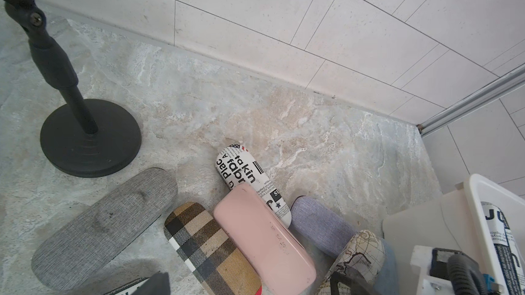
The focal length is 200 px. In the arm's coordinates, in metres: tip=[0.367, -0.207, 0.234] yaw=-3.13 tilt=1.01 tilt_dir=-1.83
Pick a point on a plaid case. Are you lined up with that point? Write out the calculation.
Plaid case: at (211, 256)
Where the gripper would land if lowered vertically: (200, 278)
Gap right in the picture ≈ 0.008 m
Gap up in the picture ≈ 0.023 m
Picture right, in the arm's axes = (cos(yaw), sin(yaw)) = (cos(-3.13), sin(-3.13)) = (-1.000, -0.012)
Picture up, in the arm's axes = (-sin(yaw), cos(yaw)) = (0.012, -1.000)
Move = gap right × picture right + gap up × picture up = 0.008 × (-1.000, -0.012) + 0.023 × (0.012, -1.000) = (-0.008, -0.023) m
Target = tip + move = (0.367, -0.207) + (-0.008, -0.023) = (0.359, -0.230) m
Length of the move = √((-0.008)² + (-0.023)²) = 0.024 m
Lined up (within 0.02 m)? 0.024 ≥ 0.02, so no
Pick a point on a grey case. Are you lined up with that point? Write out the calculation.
Grey case: at (103, 227)
Where the gripper would land if lowered vertically: (200, 278)
Gap right in the picture ≈ -0.115 m
Gap up in the picture ≈ 0.048 m
Picture right, in the arm's axes = (cos(yaw), sin(yaw)) = (cos(-3.13), sin(-3.13)) = (-1.000, -0.012)
Picture up, in the arm's axes = (-sin(yaw), cos(yaw)) = (0.012, -1.000)
Move = gap right × picture right + gap up × picture up = -0.115 × (-1.000, -0.012) + 0.048 × (0.012, -1.000) = (0.116, -0.047) m
Target = tip + move = (0.367, -0.207) + (0.116, -0.047) = (0.483, -0.254) m
Length of the move = √(0.116² + (-0.047)²) = 0.125 m
Lined up (within 0.02 m)? 0.125 ≥ 0.02, so no
